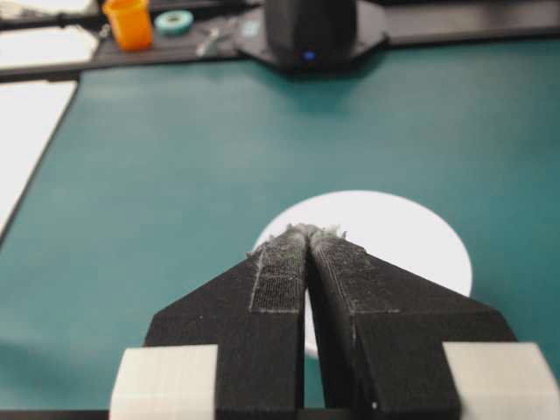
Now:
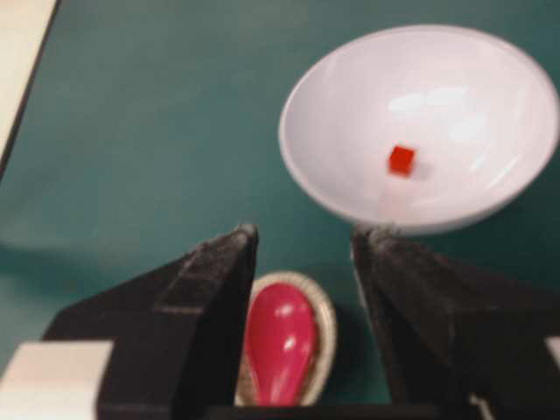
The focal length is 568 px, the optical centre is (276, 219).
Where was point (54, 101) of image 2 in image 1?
[36, 198]
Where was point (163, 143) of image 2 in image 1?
[132, 249]
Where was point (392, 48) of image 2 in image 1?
[336, 200]
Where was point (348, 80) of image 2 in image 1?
[298, 220]
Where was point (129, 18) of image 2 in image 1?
[113, 134]
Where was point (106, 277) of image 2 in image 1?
[65, 366]
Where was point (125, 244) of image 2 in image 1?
[87, 337]
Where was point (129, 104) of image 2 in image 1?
[105, 210]
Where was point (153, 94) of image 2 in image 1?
[128, 204]
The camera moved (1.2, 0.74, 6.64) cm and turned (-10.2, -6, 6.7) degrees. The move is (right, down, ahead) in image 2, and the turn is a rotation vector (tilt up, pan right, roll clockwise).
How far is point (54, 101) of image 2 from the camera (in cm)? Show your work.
Same point in image 1: (36, 198)
Lens distortion: small
With the camera's turn undone = (36, 198) rotated by (10.2, 6, -6.7) degrees = (93, 122)
Shift in x = 93 - 54 = 39 px
Pixels from centre = 93 - 276 = -183 px
Depth = (focal length * move right - pixels from centre * move ahead) / shift = (568 * 1.2 - (-183) * 6.64) / 39 = (681.6 - (-1215.12)) / 39 = 1896.72 / 39 = 48.6 cm
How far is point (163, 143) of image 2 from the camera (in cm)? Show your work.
Same point in image 1: (132, 249)
Lens distortion: small
With the camera's turn undone = (132, 249) rotated by (10.2, 6, -6.7) degrees = (192, 161)
Shift in x = 192 - 163 = 29 px
Pixels from centre = 192 - 276 = -84 px
Depth = (focal length * move right - pixels from centre * move ahead) / shift = (568 * 1.2 - (-84) * 6.64) / 29 = (681.6 - (-557.76)) / 29 = 1239.36 / 29 = 42.7 cm
